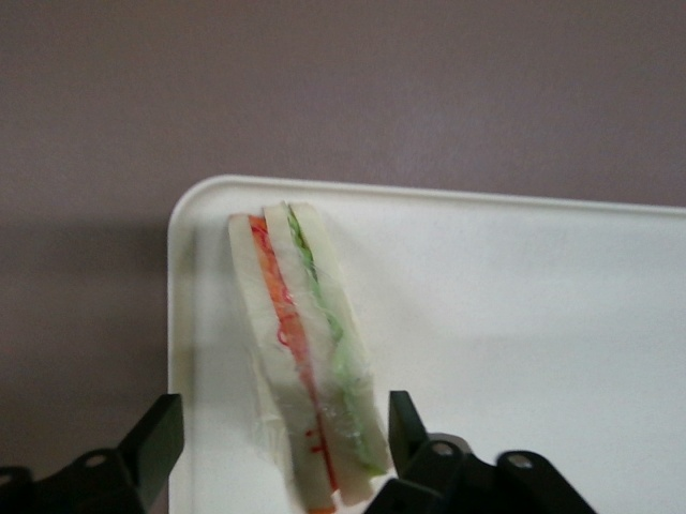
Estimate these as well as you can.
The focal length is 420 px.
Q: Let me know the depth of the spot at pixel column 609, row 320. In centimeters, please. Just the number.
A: 27.4
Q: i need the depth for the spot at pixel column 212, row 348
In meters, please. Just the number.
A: 0.247
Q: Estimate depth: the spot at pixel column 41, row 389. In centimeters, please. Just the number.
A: 24.3
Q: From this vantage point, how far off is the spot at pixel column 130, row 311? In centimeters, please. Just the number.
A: 24.2
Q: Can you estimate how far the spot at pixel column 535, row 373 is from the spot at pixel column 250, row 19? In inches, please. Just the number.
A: 10.9
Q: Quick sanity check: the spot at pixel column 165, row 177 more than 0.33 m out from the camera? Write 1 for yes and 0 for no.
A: 0
